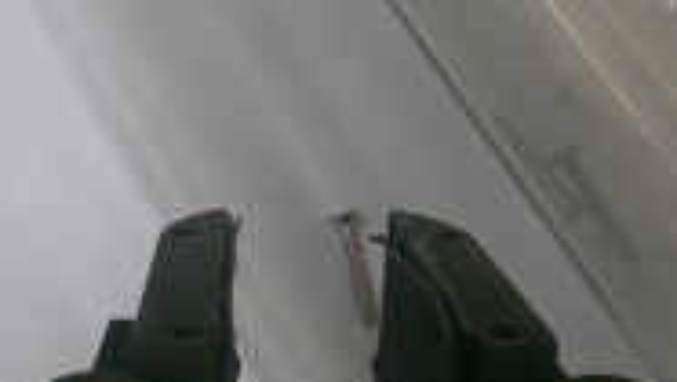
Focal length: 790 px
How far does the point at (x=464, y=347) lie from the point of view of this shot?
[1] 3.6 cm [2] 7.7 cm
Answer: [2]
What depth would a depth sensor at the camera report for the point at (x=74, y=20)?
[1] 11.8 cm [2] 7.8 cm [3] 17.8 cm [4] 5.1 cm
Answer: [3]
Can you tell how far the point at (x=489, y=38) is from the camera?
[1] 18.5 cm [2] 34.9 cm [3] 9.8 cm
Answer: [1]
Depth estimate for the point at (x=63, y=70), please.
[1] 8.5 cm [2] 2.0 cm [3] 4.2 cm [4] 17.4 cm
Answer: [4]
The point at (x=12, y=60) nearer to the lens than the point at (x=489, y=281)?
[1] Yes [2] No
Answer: [2]
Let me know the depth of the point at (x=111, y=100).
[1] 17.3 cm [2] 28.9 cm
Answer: [1]
